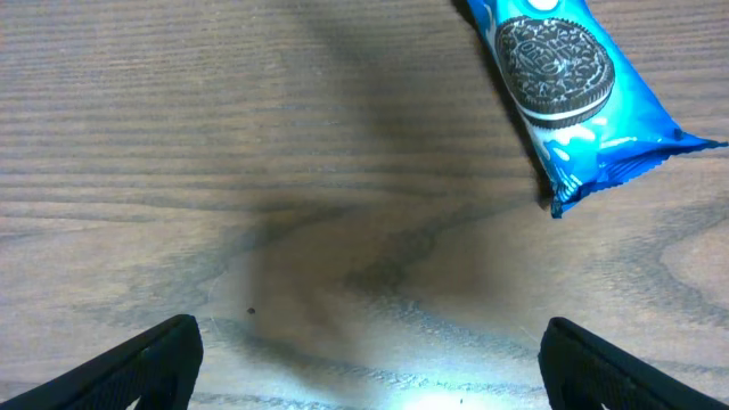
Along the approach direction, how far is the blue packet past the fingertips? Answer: 5.6 centimeters.
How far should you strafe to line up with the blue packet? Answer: Right 8.4 centimeters.
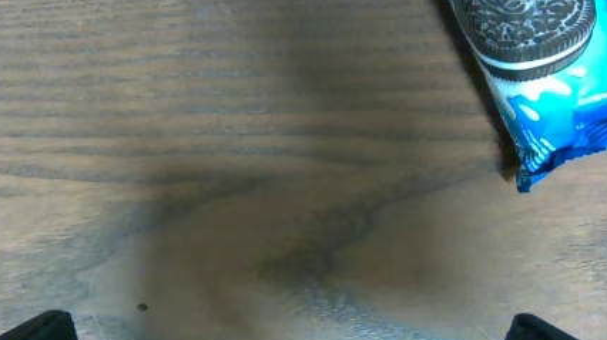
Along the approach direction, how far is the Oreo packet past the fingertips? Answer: 5.6 centimeters.
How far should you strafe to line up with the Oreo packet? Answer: Right 8.4 centimeters.
